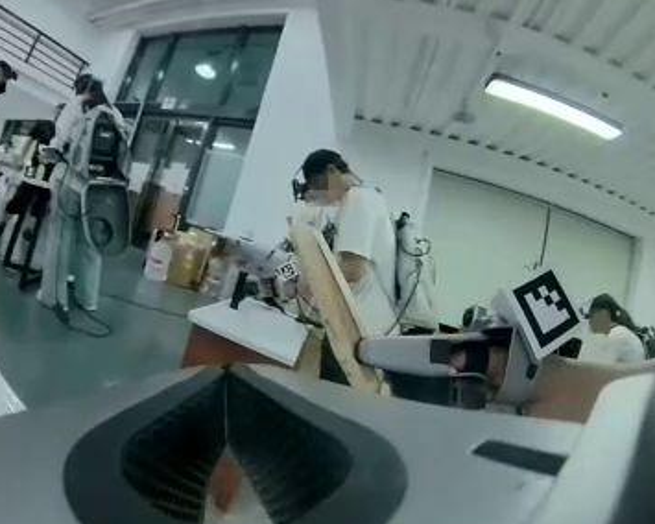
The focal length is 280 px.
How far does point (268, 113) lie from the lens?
11.942ft

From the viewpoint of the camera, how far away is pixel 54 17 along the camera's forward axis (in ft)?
8.17

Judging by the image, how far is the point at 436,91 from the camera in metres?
2.62

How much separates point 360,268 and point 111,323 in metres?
1.61

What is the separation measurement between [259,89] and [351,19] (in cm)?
285.4

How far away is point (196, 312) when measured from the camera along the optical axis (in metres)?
1.03

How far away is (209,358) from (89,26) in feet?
25.63

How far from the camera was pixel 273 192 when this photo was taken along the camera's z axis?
361.7cm

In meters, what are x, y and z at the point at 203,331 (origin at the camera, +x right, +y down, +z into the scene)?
(-0.451, 0.277, 0.982)

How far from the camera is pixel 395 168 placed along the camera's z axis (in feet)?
11.76

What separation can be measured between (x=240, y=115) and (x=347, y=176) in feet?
11.78

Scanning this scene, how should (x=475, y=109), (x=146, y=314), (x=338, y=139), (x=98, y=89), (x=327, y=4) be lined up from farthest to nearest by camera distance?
(x=338, y=139)
(x=475, y=109)
(x=146, y=314)
(x=327, y=4)
(x=98, y=89)

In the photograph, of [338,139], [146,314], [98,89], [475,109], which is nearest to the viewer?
[98,89]

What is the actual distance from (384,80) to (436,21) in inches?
41.06

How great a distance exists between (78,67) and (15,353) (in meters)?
7.01

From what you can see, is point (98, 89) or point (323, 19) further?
point (323, 19)

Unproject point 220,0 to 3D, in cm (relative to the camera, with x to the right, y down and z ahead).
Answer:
(-157.8, -481.2, 354.2)

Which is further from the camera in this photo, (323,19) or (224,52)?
(224,52)

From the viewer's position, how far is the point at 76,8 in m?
2.83

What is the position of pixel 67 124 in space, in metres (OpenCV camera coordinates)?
(-1.460, -0.794, 1.009)

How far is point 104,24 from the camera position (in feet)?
11.77

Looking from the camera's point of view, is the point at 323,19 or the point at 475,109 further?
the point at 475,109

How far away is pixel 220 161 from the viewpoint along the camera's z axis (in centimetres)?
405.5
